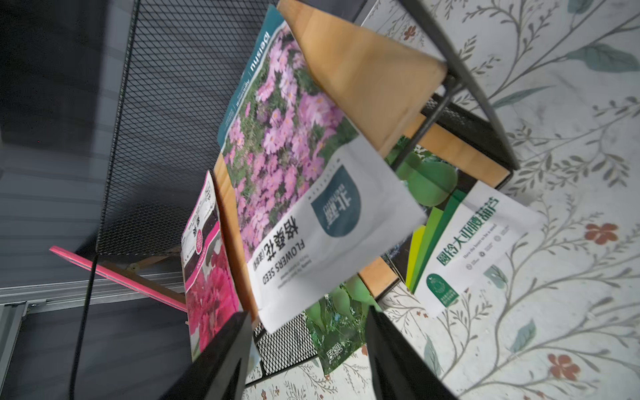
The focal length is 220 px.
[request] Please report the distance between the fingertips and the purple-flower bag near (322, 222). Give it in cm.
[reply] 4.1 centimeters from the fingertips.
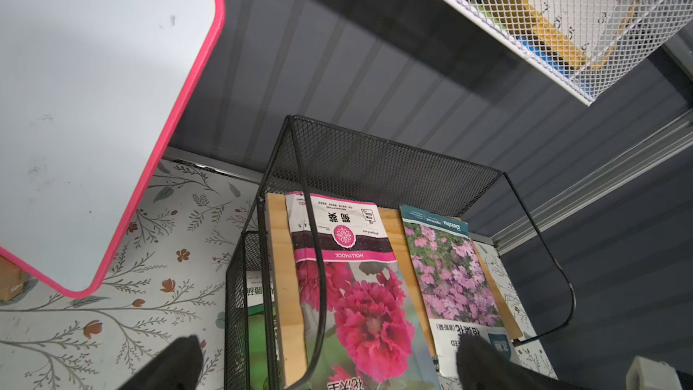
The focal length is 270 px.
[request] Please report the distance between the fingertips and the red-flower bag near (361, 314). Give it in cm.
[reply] 14.1 centimeters from the fingertips.
